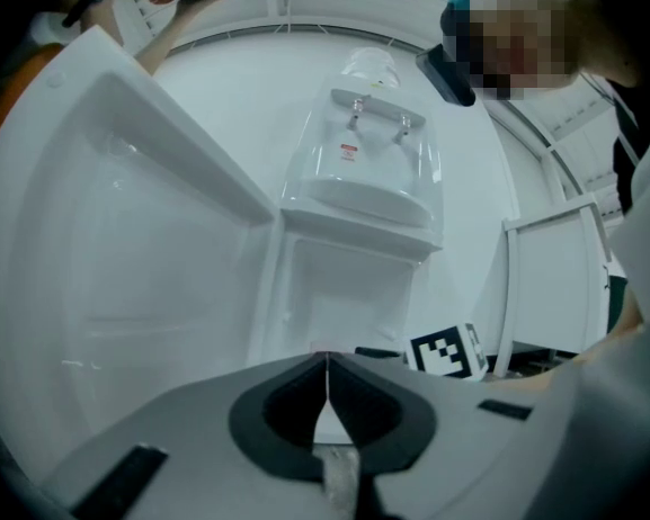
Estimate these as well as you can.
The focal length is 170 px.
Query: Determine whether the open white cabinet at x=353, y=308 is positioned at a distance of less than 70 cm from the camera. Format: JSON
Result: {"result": true}
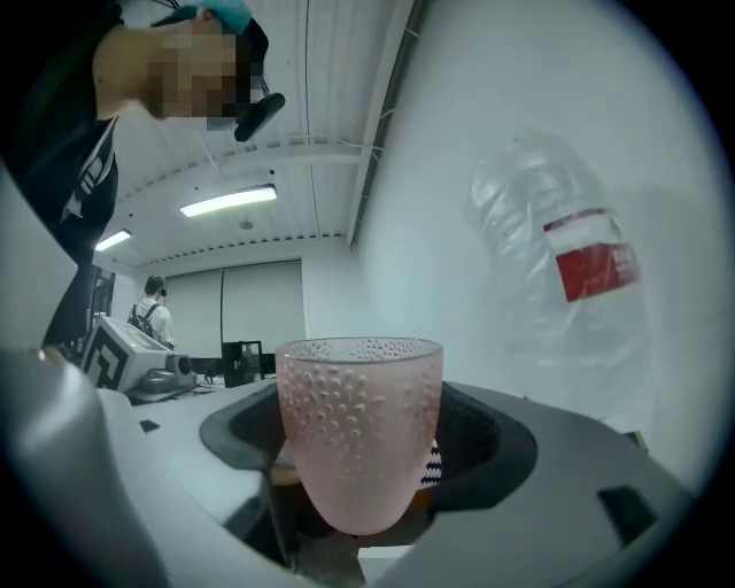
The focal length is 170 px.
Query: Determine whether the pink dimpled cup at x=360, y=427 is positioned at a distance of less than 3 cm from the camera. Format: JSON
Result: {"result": false}
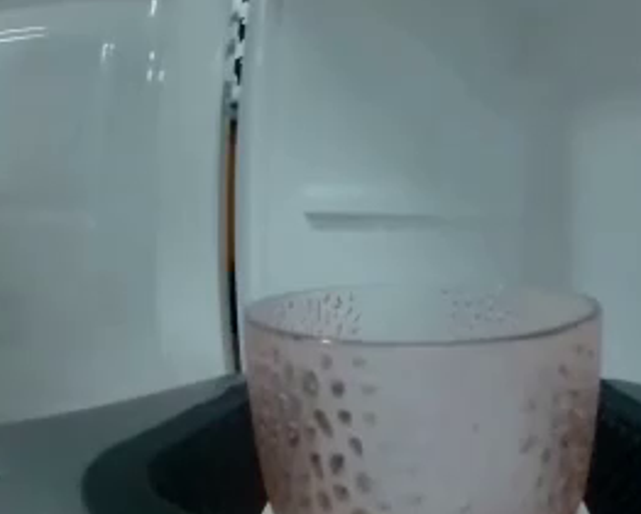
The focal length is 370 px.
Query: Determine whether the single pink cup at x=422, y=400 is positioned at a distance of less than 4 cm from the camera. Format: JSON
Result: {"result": false}
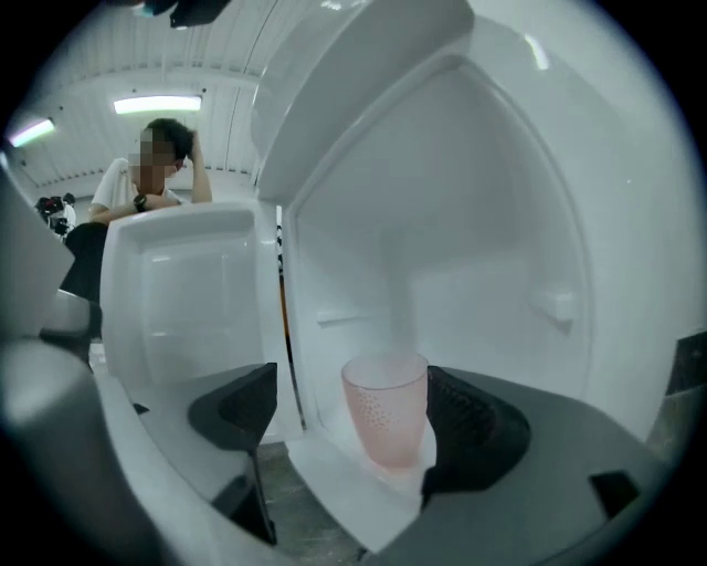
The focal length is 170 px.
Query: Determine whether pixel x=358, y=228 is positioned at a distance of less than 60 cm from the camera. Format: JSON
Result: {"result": true}
